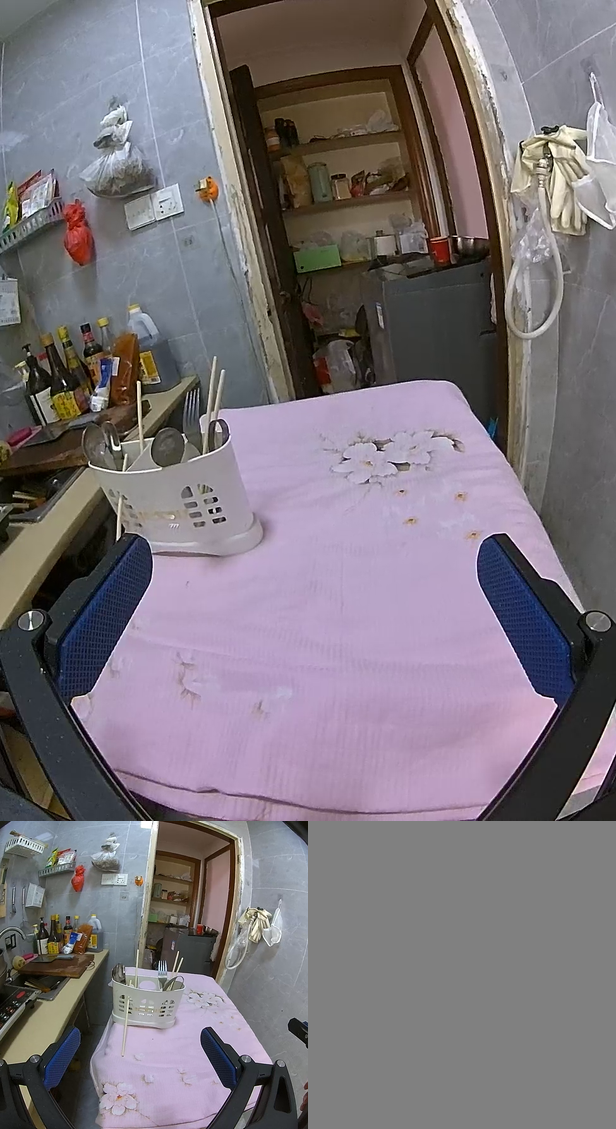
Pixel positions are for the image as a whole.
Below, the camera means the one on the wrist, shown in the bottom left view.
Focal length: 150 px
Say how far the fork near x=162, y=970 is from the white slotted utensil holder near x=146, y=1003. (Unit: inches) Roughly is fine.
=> About 4 in
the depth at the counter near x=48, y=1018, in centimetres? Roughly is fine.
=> About 33 cm
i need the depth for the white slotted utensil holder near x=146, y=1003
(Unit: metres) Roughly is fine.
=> About 0.35 m
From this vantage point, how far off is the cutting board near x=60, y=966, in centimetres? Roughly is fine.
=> About 58 cm
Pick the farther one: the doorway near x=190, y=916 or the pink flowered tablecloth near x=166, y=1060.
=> The doorway
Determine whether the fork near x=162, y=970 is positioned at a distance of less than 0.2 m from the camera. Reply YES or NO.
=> NO
